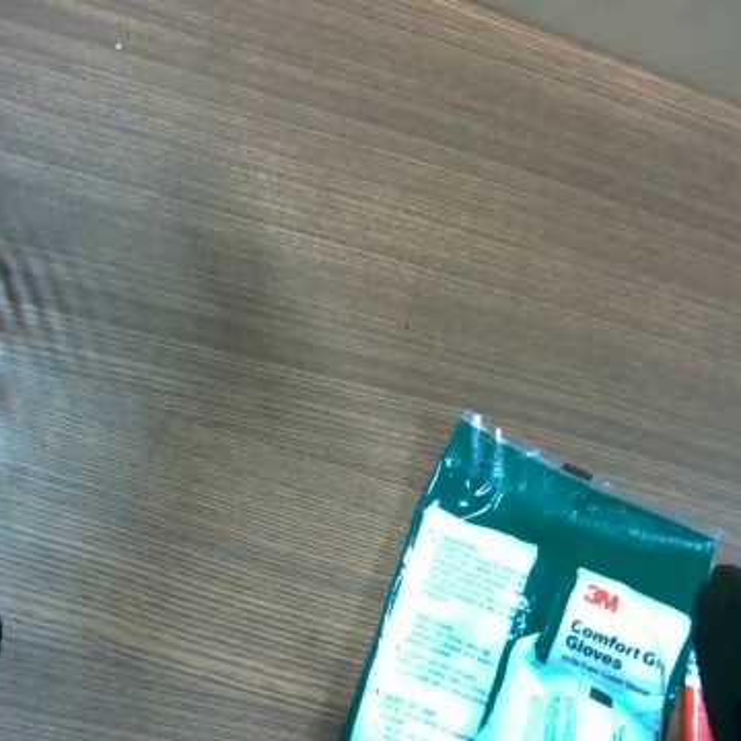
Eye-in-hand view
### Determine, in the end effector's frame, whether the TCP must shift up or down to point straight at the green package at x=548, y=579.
down

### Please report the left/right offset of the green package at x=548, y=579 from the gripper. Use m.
0.088 metres to the right

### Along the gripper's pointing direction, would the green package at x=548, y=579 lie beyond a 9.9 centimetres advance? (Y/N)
Y

